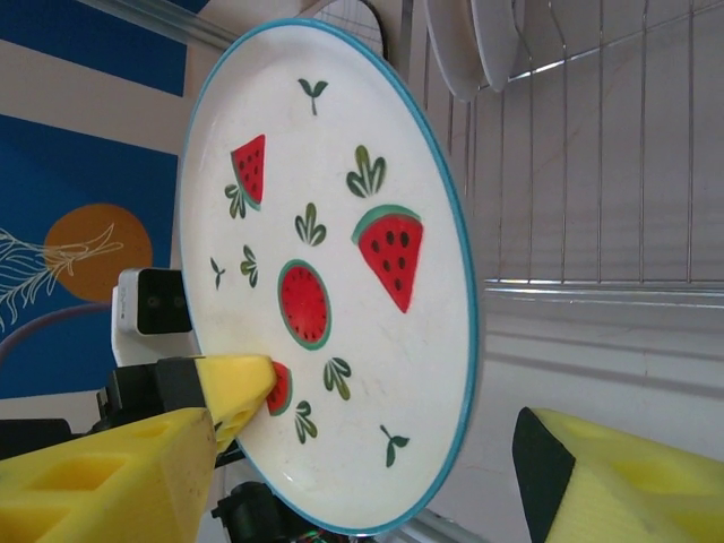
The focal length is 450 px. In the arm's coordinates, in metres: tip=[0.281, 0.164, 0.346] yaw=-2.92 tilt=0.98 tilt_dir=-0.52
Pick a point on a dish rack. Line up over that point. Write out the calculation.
Dish rack: pixel (589, 166)
Spot straight below the gripper: (469, 409)
Error right in the image ≈ -0.069 m, after correcting for the viewing angle (in raw pixels, the point is right of the landing spot)
Error up in the image ≈ 0.160 m
Image right, in the arm's axes = (cos(yaw), sin(yaw)) = (cos(-2.92), sin(-2.92)) = (-0.976, -0.220)
Image up, in the arm's axes = (-sin(yaw), cos(yaw)) = (0.220, -0.976)
Move = error right · image right + error up · image up = -0.069 · (-0.976, -0.220) + 0.160 · (0.220, -0.976) = (0.103, -0.141) m
New position = tip + move = (0.281, 0.164) + (0.103, -0.141) = (0.384, 0.023) m
Length of the move = √(0.103² + (-0.141)²) = 0.175 m
Already lined up (within 0.02 m)? 0.175 ≥ 0.02, so no
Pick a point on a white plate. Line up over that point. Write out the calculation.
White plate: pixel (355, 447)
Spot straight below the gripper: (469, 409)
Error right in the image ≈ -0.066 m
Error up in the image ≈ -0.026 m
Image right, in the arm's axes = (cos(yaw), sin(yaw)) = (cos(-2.92), sin(-2.92)) = (-0.976, -0.220)
Image up, in the arm's axes = (-sin(yaw), cos(yaw)) = (0.220, -0.976)
Move = error right · image right + error up · image up = -0.066 · (-0.976, -0.220) + (-0.026) · (0.220, -0.976) = (0.059, 0.040) m
New position = tip + move = (0.281, 0.164) + (0.059, 0.040) = (0.340, 0.204) m
Length of the move = √(0.059² + 0.040²) = 0.071 m
Already lined up (within 0.02 m)? 0.071 ≥ 0.02, so no
